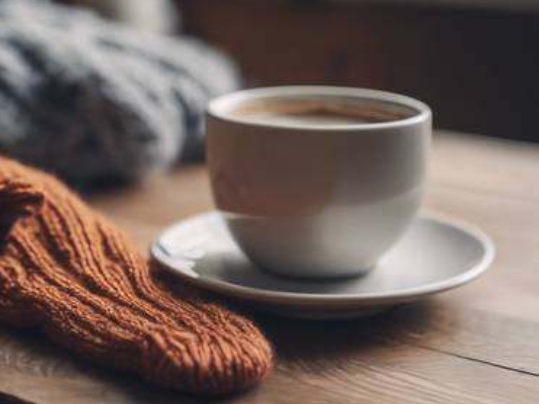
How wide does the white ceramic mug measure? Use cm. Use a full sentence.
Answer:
The white ceramic mug has a width of 9.0 cm.
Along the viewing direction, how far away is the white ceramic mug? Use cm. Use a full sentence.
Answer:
The white ceramic mug appears at a camera distance of 58.1 cm.
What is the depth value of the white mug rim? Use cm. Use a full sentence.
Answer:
Relative to the camera, the white mug rim sits at a depth of 64.7 cm.
